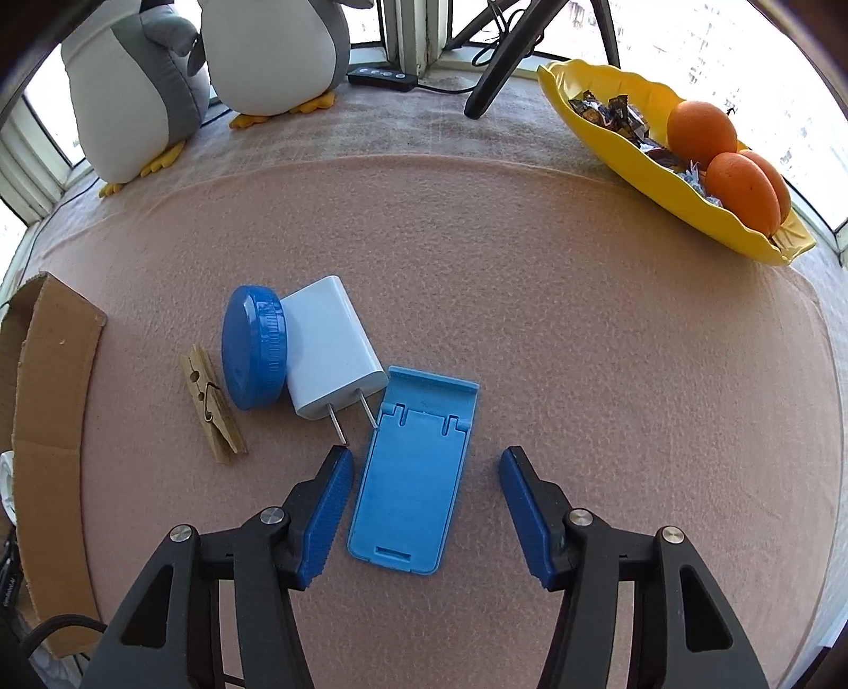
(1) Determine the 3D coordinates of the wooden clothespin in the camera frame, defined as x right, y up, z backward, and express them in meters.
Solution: -0.091, -0.017, -0.118
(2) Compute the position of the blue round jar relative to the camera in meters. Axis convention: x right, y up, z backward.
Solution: -0.057, 0.007, -0.100
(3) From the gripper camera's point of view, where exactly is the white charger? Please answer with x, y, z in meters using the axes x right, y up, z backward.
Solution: -0.033, 0.008, -0.114
